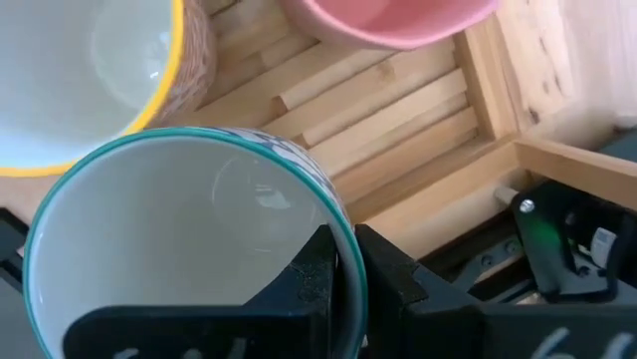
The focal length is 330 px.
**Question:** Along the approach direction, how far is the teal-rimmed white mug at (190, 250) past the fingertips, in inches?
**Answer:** 0.5 inches

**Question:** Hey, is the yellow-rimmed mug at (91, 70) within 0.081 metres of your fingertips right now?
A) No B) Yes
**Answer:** A

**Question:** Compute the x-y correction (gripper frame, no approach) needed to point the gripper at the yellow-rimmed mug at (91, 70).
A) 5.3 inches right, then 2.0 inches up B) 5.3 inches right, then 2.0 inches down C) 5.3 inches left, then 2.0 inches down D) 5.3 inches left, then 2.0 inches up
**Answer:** D

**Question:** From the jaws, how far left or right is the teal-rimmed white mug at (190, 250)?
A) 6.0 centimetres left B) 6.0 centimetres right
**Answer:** A

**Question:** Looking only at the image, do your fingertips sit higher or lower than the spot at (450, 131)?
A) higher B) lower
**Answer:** B

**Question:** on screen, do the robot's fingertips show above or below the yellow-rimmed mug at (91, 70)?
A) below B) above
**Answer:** A

